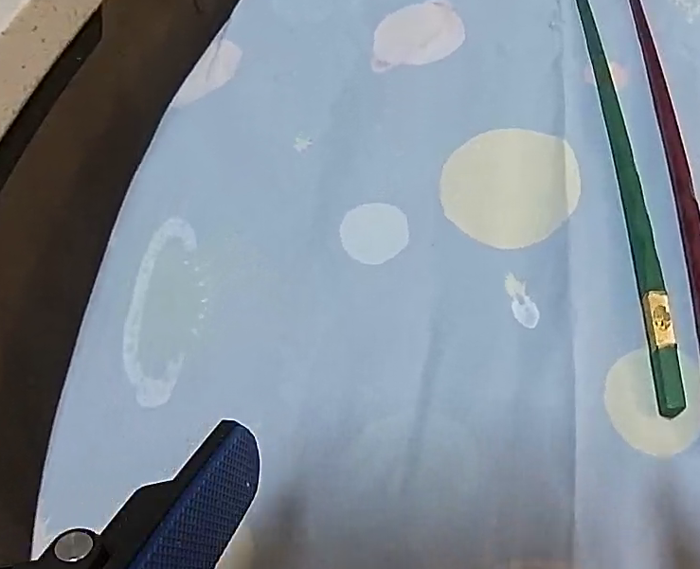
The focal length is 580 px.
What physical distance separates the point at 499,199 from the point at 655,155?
0.063 meters

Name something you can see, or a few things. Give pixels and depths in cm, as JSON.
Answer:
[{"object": "blue spotted tablecloth", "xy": [394, 296], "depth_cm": 18.8}]

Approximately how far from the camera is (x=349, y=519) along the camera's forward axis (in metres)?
0.158

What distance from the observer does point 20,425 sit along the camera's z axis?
0.300 meters

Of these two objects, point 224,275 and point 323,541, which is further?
point 224,275

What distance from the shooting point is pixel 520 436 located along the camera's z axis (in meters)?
0.157

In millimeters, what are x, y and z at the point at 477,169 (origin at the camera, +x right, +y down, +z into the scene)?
(46, -42, 204)

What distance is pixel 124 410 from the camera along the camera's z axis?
0.629 ft

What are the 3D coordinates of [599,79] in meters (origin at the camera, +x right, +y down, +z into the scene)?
(0.100, -0.085, 0.213)

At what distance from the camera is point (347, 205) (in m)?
0.209

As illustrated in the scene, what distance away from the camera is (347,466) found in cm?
16.5

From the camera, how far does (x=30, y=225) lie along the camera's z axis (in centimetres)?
30.3

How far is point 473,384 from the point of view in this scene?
16.8 cm

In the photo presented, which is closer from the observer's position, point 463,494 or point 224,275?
point 463,494

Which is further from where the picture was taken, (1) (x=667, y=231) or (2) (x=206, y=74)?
(2) (x=206, y=74)

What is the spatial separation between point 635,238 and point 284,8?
214mm

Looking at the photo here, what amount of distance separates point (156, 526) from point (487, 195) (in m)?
0.156

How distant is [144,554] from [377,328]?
11.7 cm
